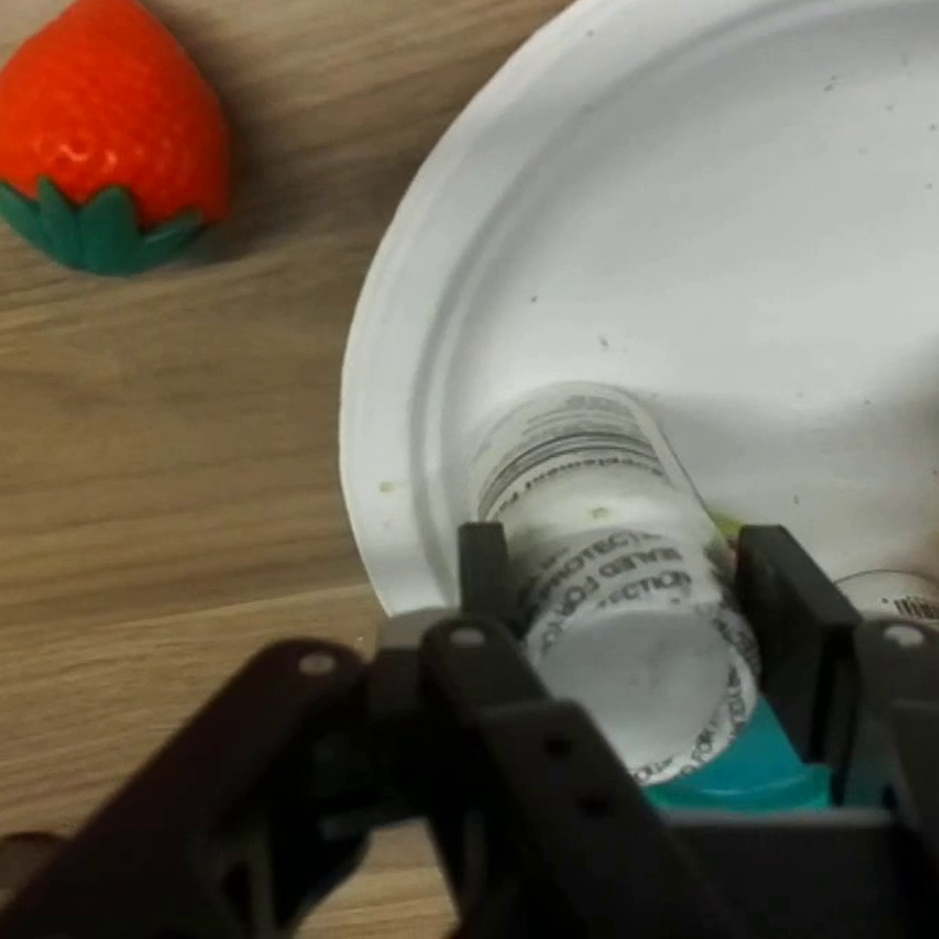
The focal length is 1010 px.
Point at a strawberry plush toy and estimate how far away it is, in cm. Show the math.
Location: (100, 140)
Opposite edges: (8, 223), (197, 70)
Span in pixels = sqrt((197 - 8)^2 + (223 - 70)^2) = 243 px
Physical span: about 4.2 cm
Depth = focal length * physical span / span in pixels = 1010 * 4.2 / 243 = 17.5 cm
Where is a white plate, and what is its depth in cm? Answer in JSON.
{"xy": [747, 188], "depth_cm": 19.9}
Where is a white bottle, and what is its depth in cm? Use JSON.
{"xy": [637, 641], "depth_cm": 14.8}
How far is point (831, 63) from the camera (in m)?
0.18
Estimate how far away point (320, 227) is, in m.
0.21
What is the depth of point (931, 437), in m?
0.23
